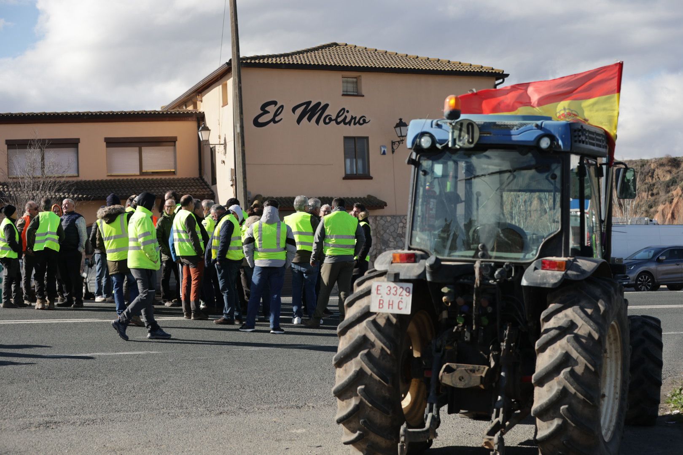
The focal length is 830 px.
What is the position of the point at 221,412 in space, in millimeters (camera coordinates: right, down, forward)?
(-1021, 1574, 7031)

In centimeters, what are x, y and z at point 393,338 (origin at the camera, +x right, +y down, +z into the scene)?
(32, 69, 514)

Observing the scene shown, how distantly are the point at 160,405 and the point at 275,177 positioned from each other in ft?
79.4

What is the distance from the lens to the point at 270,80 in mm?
31047

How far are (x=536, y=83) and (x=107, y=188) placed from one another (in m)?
26.2

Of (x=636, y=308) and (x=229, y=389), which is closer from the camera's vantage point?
(x=229, y=389)

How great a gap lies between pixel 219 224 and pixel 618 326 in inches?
329

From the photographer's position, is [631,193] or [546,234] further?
[631,193]

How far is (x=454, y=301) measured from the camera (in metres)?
5.33

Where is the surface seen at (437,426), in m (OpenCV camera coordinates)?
(0.59, 1.22, 5.06)

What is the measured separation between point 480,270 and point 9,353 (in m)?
6.80

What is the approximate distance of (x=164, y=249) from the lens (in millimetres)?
14336

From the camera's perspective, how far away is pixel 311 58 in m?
32.3

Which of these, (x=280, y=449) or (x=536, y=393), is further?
(x=280, y=449)

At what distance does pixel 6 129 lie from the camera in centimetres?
3219

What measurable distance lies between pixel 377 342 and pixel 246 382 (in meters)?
3.48

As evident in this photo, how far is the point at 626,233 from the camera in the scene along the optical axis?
30500 millimetres

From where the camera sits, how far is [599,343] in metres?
4.81

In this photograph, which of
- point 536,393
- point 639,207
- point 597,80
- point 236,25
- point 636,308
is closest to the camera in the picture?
point 536,393

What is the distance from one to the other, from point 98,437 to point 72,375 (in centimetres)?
256

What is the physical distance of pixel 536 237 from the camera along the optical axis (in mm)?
5445

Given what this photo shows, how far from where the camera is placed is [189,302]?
1329 centimetres

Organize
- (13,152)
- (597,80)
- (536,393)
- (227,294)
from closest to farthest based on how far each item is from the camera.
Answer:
(536,393)
(597,80)
(227,294)
(13,152)
